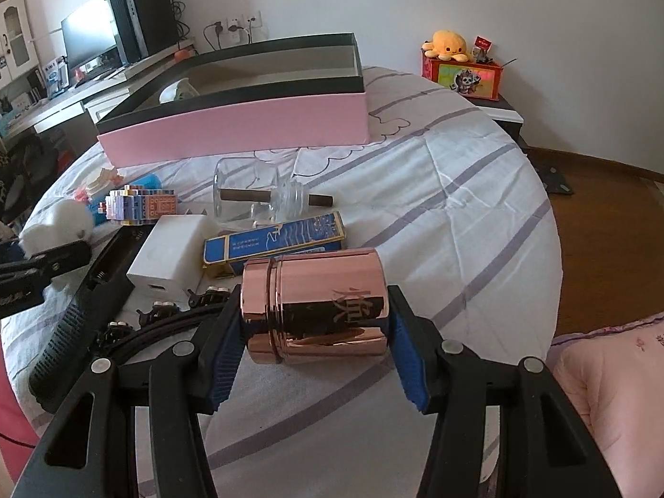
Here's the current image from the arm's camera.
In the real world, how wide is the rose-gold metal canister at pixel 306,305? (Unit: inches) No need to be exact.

2 inches

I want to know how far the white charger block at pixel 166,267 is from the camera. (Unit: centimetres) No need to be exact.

14 centimetres

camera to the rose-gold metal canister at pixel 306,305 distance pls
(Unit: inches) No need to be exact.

4 inches

